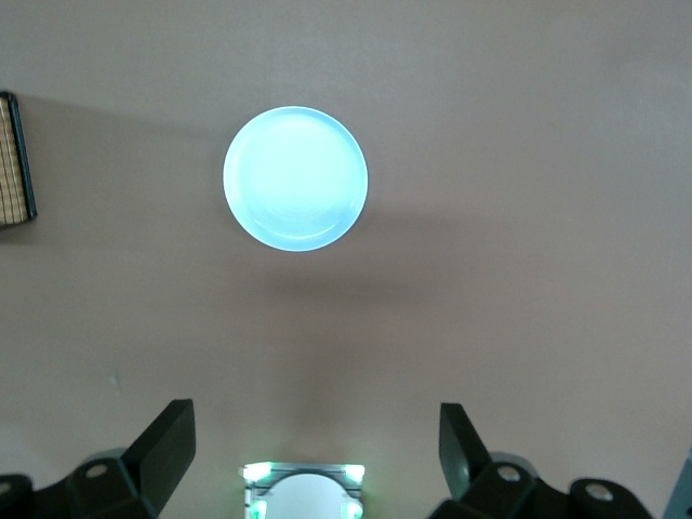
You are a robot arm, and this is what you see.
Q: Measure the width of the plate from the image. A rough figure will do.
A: It's about 7 in across.
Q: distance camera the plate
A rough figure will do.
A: 22 in from the camera.
